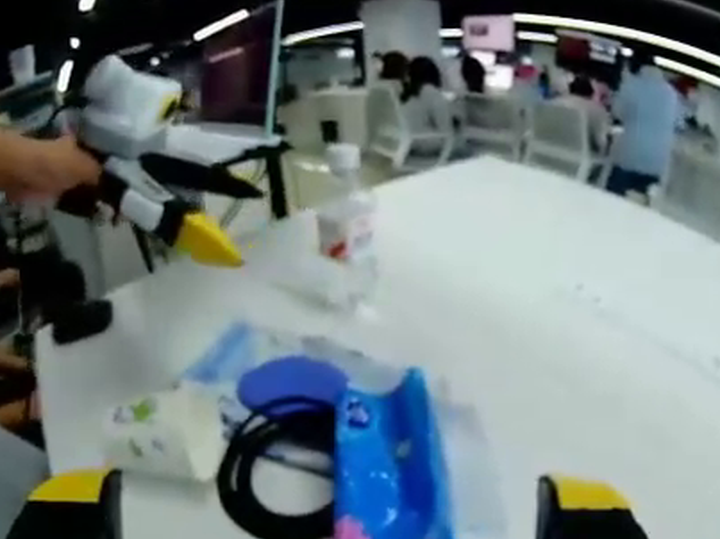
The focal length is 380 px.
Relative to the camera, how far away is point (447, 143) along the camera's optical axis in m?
2.467

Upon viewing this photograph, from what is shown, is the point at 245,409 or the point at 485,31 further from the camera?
the point at 485,31

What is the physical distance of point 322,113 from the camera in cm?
452.1

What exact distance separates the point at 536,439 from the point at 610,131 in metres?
2.869

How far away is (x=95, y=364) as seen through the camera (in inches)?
13.58

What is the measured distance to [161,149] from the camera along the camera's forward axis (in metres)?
0.300

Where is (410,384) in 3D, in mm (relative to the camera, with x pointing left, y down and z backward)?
(-33, 74, -236)

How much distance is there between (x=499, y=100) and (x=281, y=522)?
9.212 feet

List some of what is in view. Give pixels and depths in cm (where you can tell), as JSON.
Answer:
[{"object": "black ring", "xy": [268, 475]}, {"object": "blue pack", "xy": [392, 475], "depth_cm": 21.1}, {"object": "small printed cup", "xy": [163, 427], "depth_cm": 21.1}]

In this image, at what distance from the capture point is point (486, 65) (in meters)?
3.029

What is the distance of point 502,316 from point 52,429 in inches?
19.73

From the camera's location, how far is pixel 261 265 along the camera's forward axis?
0.524 m

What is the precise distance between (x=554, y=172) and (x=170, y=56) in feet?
15.393

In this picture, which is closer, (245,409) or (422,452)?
(422,452)

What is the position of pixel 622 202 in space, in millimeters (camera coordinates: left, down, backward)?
(-669, -188, -783)

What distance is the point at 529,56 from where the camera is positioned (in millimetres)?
2901

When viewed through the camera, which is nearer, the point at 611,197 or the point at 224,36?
the point at 224,36

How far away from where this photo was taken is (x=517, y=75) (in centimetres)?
303.7
